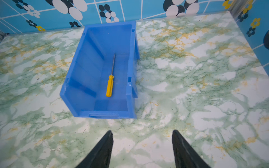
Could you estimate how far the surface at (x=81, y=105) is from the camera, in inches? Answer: 9.6 in from the camera.
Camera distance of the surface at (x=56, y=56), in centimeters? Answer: 39.6 cm or so.
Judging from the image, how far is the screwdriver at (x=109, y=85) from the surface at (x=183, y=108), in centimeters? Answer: I'd say 22.7 cm.
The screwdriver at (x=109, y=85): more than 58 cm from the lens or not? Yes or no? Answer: No.
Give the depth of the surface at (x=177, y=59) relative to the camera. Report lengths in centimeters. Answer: Somewhere near 33.4 cm.
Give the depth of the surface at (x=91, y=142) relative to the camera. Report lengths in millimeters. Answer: 253 mm, roughly.
